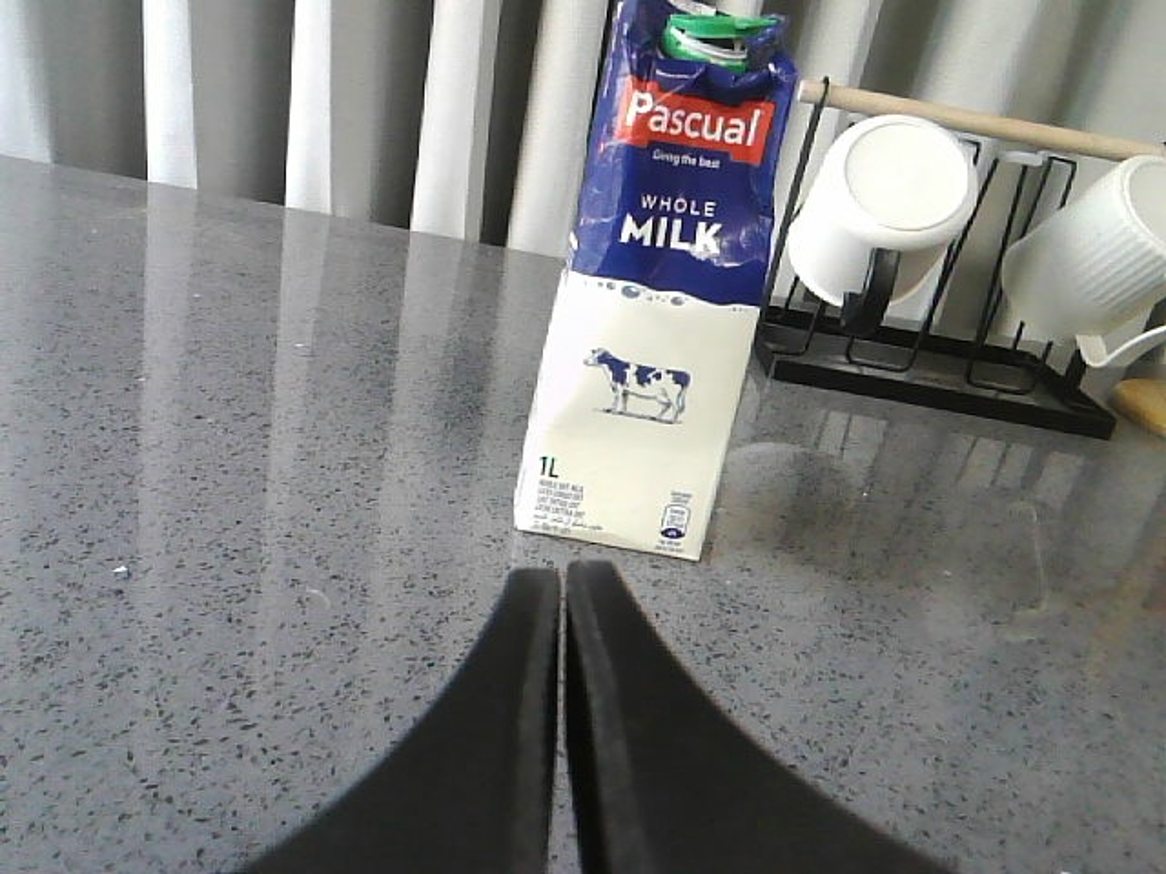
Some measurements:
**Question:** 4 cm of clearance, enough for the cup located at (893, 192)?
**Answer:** No.

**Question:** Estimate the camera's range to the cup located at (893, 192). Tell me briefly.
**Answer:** The z-distance from the camera to the cup located at (893, 192) is 50.4 cm.

